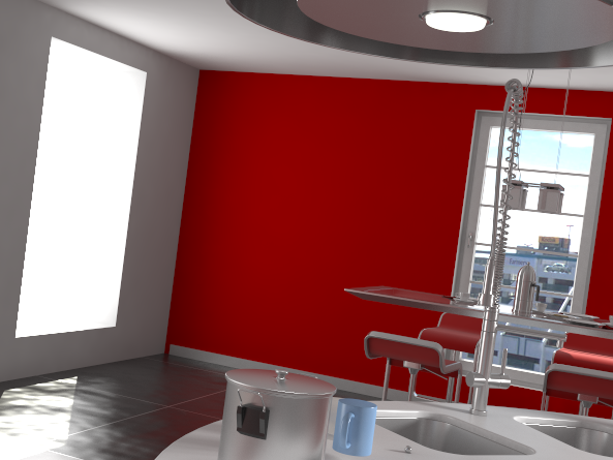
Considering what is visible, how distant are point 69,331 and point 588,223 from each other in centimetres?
403

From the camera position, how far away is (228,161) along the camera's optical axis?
8128 mm

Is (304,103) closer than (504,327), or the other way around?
(504,327)

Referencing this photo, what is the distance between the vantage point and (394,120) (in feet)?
25.0

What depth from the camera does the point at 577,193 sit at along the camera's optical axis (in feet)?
23.7

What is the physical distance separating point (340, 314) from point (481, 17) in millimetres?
6549

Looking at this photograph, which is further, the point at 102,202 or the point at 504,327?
the point at 102,202

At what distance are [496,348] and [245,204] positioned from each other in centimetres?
243

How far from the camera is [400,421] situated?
2511 mm

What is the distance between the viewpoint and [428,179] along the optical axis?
24.6ft

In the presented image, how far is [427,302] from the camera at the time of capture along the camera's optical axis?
5118mm

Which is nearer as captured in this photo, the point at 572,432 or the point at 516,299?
the point at 572,432

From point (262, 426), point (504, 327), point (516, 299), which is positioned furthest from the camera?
point (516, 299)

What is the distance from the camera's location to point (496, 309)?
260 centimetres

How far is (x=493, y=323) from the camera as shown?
259 cm

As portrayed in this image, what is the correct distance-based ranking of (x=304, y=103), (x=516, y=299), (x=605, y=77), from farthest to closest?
(x=304, y=103) → (x=605, y=77) → (x=516, y=299)

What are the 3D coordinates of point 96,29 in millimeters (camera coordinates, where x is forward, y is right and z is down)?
(6690, -1552, -1486)

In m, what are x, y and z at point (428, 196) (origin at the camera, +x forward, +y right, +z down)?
(7.50, 0.98, -0.27)

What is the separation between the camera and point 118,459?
471 centimetres

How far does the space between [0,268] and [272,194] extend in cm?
271

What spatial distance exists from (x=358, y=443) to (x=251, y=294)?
6181 mm

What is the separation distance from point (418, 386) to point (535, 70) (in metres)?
2.63

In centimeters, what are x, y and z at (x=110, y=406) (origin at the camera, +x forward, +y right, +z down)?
(587, -127, 115)
